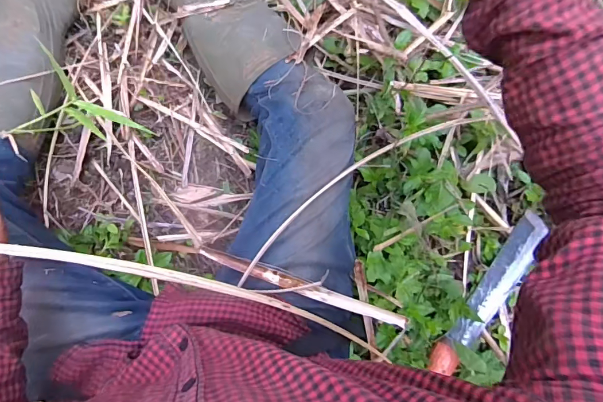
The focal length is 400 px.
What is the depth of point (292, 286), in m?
0.500
